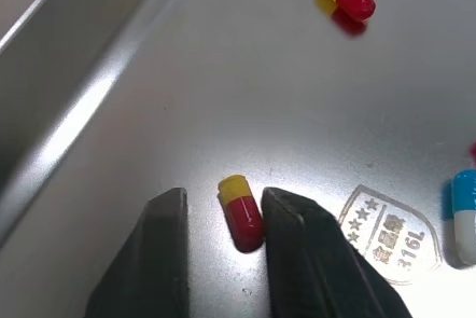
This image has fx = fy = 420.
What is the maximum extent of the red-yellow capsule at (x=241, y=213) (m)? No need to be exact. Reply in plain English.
Along its longest axis, the red-yellow capsule at (x=241, y=213) measures 0.02 meters.

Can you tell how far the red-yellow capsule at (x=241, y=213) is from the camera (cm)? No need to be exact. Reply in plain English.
The estimated depth of the red-yellow capsule at (x=241, y=213) from the camera is 10 centimeters.

